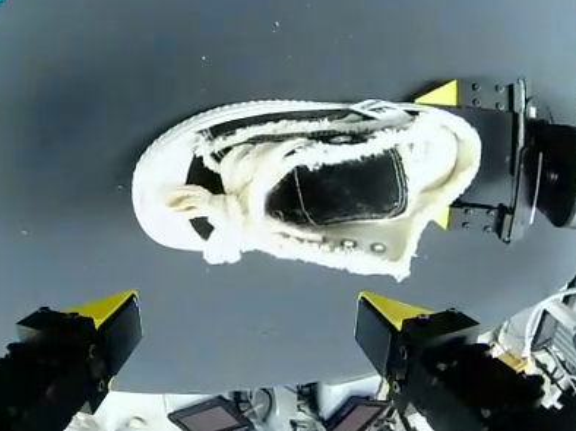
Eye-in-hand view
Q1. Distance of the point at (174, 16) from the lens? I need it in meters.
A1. 0.187m

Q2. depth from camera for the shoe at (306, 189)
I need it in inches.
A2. 6.6in

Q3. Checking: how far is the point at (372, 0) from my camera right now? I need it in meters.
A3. 0.203m

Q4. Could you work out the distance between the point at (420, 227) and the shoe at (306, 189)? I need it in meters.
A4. 0.084m

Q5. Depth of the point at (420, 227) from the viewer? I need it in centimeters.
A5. 19.1cm

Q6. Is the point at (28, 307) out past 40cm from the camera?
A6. No

